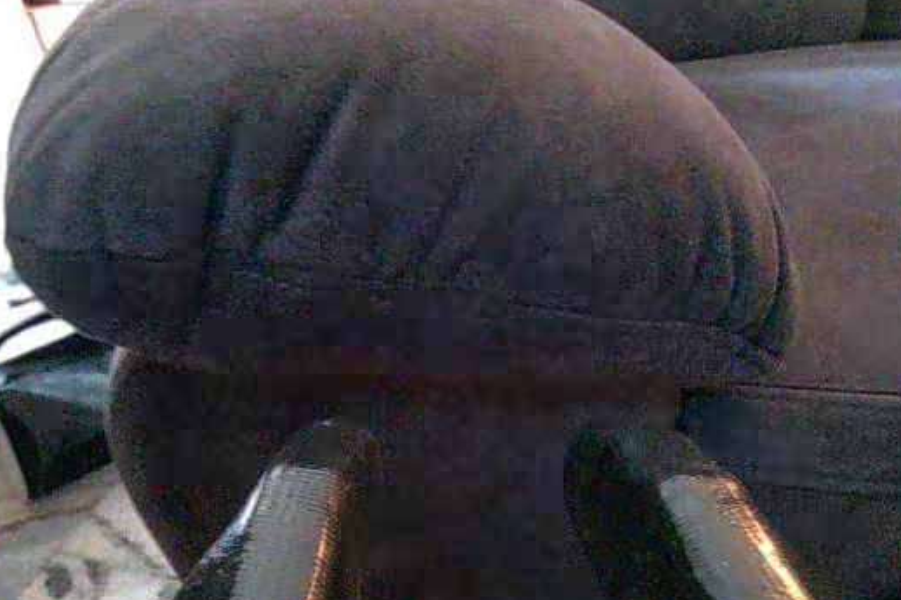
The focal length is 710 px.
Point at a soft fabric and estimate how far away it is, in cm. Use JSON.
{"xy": [437, 180], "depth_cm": 17.9}
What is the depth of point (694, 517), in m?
0.069
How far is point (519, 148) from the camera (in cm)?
18.3
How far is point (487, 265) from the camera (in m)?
0.189
